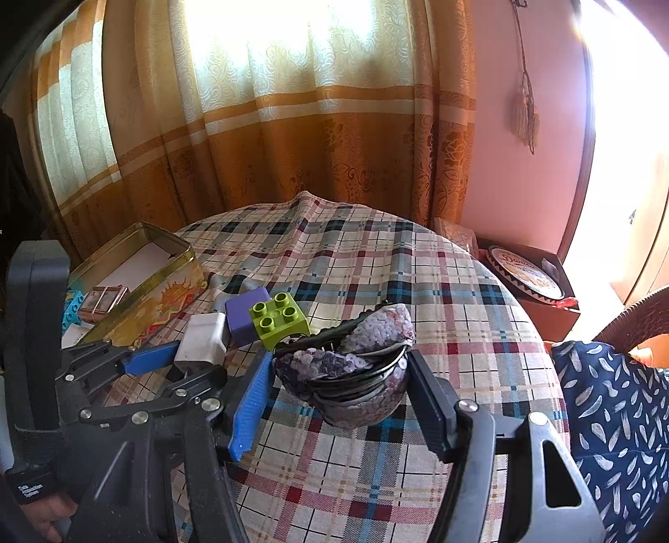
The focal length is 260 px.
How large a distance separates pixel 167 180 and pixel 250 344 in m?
0.700

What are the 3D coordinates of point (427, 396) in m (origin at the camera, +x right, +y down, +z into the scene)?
(0.032, 0.038, 0.081)

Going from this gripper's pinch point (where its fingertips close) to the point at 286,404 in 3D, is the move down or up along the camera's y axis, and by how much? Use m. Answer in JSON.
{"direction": "down", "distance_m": 0.039}

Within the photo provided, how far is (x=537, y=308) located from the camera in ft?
1.538

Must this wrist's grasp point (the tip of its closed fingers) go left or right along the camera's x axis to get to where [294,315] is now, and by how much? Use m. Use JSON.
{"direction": "left", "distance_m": 0.027}

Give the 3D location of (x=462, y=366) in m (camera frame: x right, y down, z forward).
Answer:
(0.082, 0.052, 0.149)

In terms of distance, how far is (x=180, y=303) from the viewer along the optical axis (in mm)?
224

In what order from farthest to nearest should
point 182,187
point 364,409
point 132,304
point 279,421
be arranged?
point 182,187 > point 132,304 > point 279,421 > point 364,409

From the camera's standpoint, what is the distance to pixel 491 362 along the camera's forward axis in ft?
0.476

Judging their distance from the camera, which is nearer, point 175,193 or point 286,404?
point 286,404

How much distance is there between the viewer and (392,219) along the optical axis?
0.301 metres

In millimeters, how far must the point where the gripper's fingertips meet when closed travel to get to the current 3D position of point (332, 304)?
89

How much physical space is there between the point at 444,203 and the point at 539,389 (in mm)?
476

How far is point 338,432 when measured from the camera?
5.24 inches

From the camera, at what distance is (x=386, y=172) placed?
22.07 inches

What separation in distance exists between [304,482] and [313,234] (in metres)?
0.253

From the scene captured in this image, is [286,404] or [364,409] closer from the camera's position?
[364,409]

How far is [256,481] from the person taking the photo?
111mm

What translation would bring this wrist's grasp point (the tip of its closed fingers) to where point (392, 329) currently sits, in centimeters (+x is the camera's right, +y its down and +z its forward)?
(2.4, -1.8, -1.6)

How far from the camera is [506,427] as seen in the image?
6.2 cm

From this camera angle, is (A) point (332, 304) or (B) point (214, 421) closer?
(B) point (214, 421)

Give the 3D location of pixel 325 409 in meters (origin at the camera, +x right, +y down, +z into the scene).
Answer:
(-0.005, 0.050, 0.097)

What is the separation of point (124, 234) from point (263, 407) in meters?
0.368

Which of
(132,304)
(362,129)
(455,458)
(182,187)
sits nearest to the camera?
(455,458)

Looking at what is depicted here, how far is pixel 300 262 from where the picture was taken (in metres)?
0.267

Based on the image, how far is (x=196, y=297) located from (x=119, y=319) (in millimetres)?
90

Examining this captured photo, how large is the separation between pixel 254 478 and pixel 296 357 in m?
0.086
